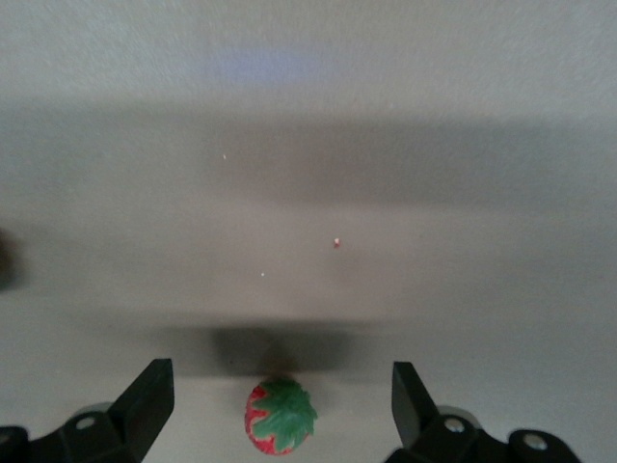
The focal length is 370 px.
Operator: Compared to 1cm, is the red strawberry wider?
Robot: yes
